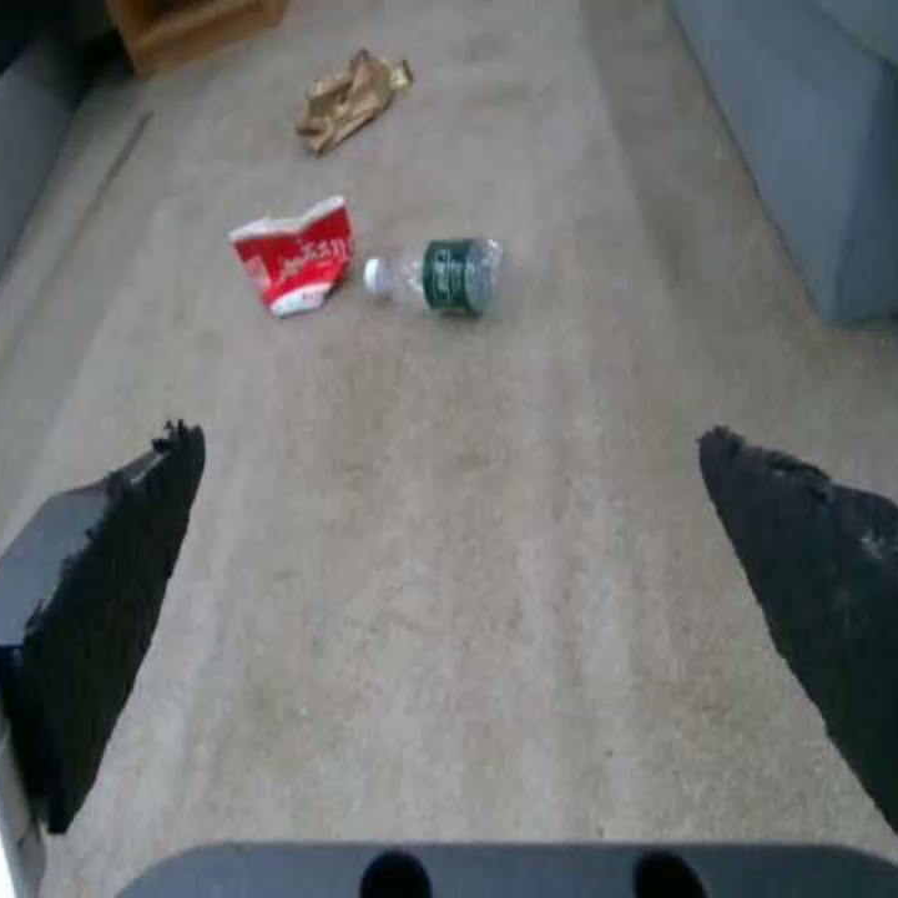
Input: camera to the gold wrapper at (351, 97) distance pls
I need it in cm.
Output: The camera sees the gold wrapper at (351, 97) at a depth of 101.1 centimeters.
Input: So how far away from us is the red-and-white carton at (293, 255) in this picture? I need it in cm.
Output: From where the picture was taken, the red-and-white carton at (293, 255) is about 77.3 centimeters away.
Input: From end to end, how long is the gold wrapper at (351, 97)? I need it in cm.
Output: Lengthwise, the gold wrapper at (351, 97) comes in at around 22.4 centimeters.
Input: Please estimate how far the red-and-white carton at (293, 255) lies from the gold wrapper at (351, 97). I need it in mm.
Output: A straight line from the red-and-white carton at (293, 255) to the gold wrapper at (351, 97) would be 352 millimeters long.
